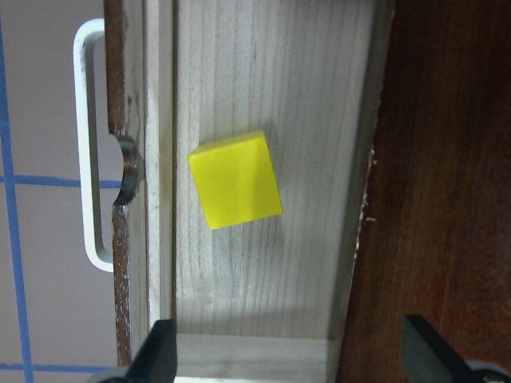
Euclidean distance, fingertips → the block? 4.0 inches in a straight line.
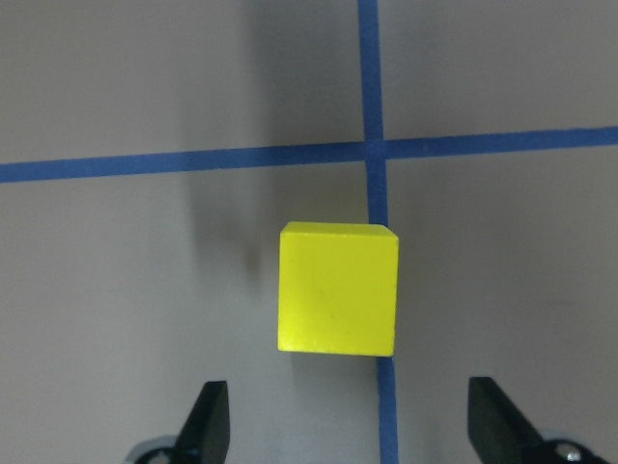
Euclidean distance, fingertips → the block? 2.0 inches in a straight line.
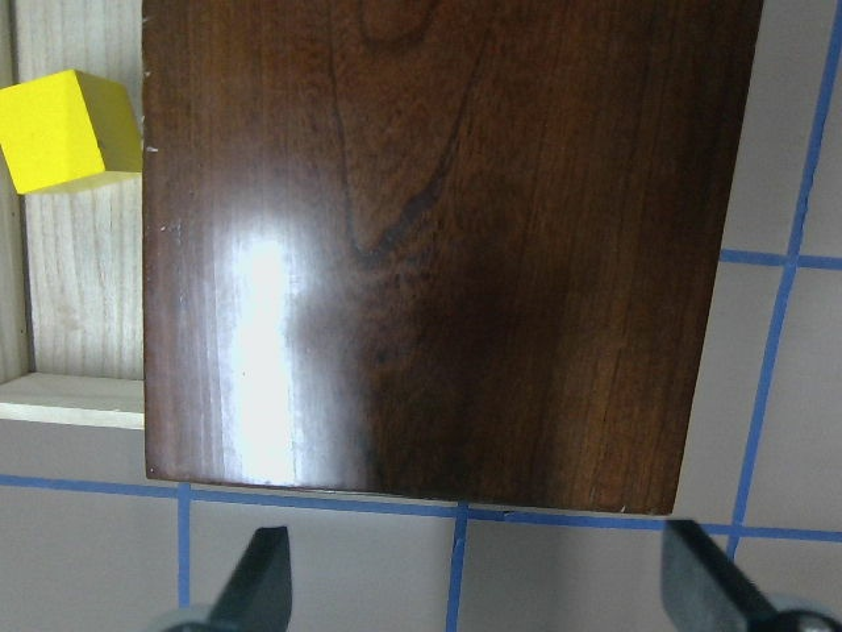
Euclidean distance, fingertips → the block? 11.1 inches in a straight line.
